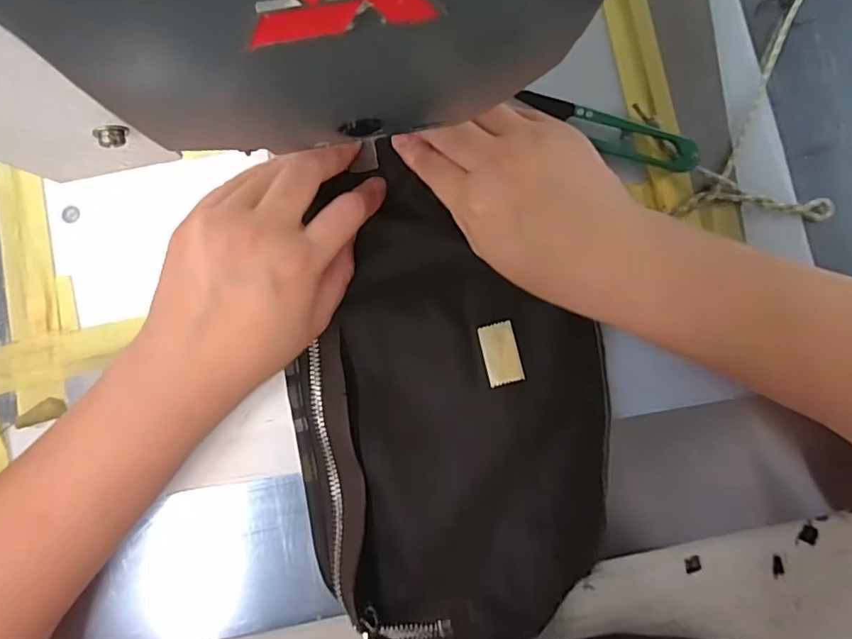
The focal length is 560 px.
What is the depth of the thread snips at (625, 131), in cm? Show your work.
Endpoints: (517, 100), (698, 152)
Actual size ≈ 10.1 cm
Apparent size = sqrt((698 - 517)^2 + (152 - 100)^2) = 188 px
Distance = focal length * actual size / apparent size = 560 * 10.1 / 188 = 30.1 cm
